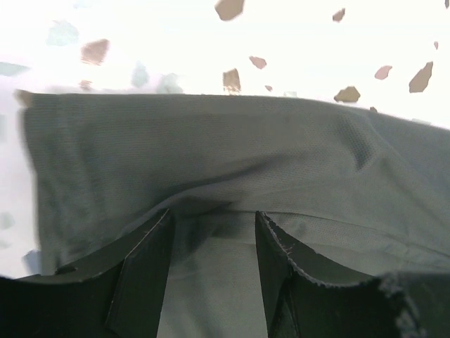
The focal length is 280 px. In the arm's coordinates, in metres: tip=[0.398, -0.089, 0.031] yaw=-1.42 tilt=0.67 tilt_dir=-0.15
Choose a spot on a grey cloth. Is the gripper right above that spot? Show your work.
Grey cloth: at (354, 179)
Where the gripper would land: (208, 204)
Error right in the picture ≈ 0.098 m
Error up in the picture ≈ 0.012 m
Picture right, in the arm's axes = (cos(yaw), sin(yaw)) = (cos(-1.42), sin(-1.42)) = (0.150, -0.989)
Picture up, in the arm's axes = (-sin(yaw), cos(yaw)) = (0.989, 0.150)
Move = error right × picture right + error up × picture up = 0.098 × (0.150, -0.989) + 0.012 × (0.989, 0.150) = (0.027, -0.095) m
Target = tip + move = (0.398, -0.089) + (0.027, -0.095) = (0.425, -0.184) m
Length of the move = √(0.027² + (-0.095)²) = 0.099 m
Lined up (within 0.02 m)? 0.099 ≥ 0.02, so no
